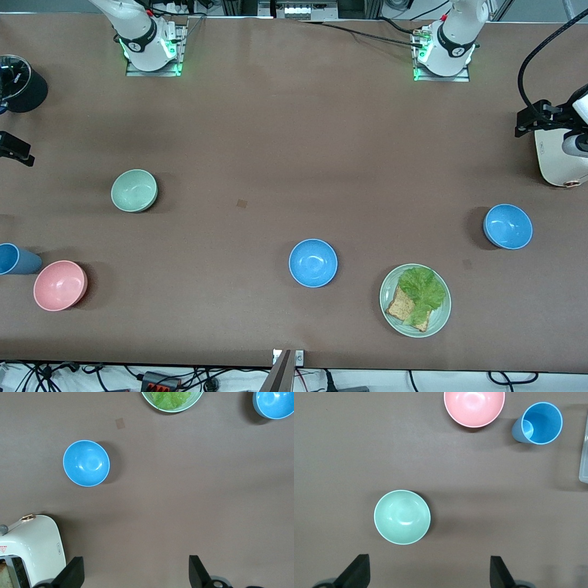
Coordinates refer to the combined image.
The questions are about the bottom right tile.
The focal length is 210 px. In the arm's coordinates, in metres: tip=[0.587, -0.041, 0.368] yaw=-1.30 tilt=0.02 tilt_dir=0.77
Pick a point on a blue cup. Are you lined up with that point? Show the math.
Blue cup: pixel (539, 423)
Going straight down, the gripper lands at: (441, 494)
Gap right in the image ≈ 0.233 m
Gap up in the image ≈ 0.170 m
Image right, in the arm's axes = (cos(yaw), sin(yaw)) = (cos(-1.30), sin(-1.30)) = (0.267, -0.964)
Image up, in the arm's axes = (-sin(yaw), cos(yaw)) = (0.964, 0.267)
Move = gap right × image right + gap up × image up = 0.233 × (0.267, -0.964) + 0.170 × (0.964, 0.267) = (0.226, -0.179) m
Goal = tip + move = (0.587, -0.041) + (0.226, -0.179) = (0.813, -0.220) m
Length of the move = √(0.226² + (-0.179)²) = 0.288 m
Lined up (within 0.02 m)? 0.288 ≥ 0.02, so no
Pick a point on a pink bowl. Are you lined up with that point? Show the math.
Pink bowl: pixel (473, 395)
Going straight down, the gripper lands at: (441, 494)
Gap right in the image ≈ 0.082 m
Gap up in the image ≈ 0.242 m
Image right, in the arm's axes = (cos(yaw), sin(yaw)) = (cos(-1.30), sin(-1.30)) = (0.267, -0.964)
Image up, in the arm's axes = (-sin(yaw), cos(yaw)) = (0.964, 0.267)
Move = gap right × image right + gap up × image up = 0.082 × (0.267, -0.964) + 0.242 × (0.964, 0.267) = (0.255, -0.014) m
Goal = tip + move = (0.587, -0.041) + (0.255, -0.014) = (0.842, -0.055) m
Length of the move = √(0.255² + (-0.014)²) = 0.255 m
Lined up (within 0.02 m)? 0.255 ≥ 0.02, so no
